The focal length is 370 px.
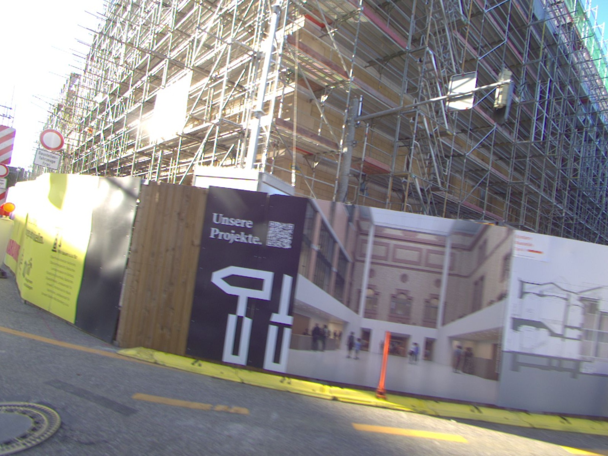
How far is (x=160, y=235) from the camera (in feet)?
15.0

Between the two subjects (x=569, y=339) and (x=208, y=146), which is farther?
(x=208, y=146)

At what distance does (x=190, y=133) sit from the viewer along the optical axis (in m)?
11.5

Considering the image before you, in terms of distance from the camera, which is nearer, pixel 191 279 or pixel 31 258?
pixel 191 279

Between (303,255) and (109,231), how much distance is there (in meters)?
2.54

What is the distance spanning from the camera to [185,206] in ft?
15.0

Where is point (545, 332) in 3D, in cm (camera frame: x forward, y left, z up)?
(430, -280, -117)

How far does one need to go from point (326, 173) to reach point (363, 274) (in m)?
9.11

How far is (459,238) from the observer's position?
435cm

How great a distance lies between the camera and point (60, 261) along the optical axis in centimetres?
537

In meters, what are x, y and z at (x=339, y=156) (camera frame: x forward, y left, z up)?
(10.90, -1.04, 1.98)

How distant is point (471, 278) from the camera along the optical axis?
169 inches

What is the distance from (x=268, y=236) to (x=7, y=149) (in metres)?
17.7

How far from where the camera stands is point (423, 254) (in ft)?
14.1

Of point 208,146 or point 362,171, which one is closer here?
point 208,146

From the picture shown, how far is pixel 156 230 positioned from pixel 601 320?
17.9ft

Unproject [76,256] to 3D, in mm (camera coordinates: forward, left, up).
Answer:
(5166, 3131, -376)

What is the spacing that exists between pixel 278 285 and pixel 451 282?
6.52 ft

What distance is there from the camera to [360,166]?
1223cm

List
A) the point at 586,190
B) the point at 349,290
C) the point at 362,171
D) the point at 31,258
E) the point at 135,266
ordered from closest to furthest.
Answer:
1. the point at 349,290
2. the point at 135,266
3. the point at 31,258
4. the point at 362,171
5. the point at 586,190

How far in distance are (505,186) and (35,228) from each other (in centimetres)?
1981

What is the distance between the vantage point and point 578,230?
3120cm

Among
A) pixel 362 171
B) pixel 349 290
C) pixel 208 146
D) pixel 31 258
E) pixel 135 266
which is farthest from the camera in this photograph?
pixel 362 171
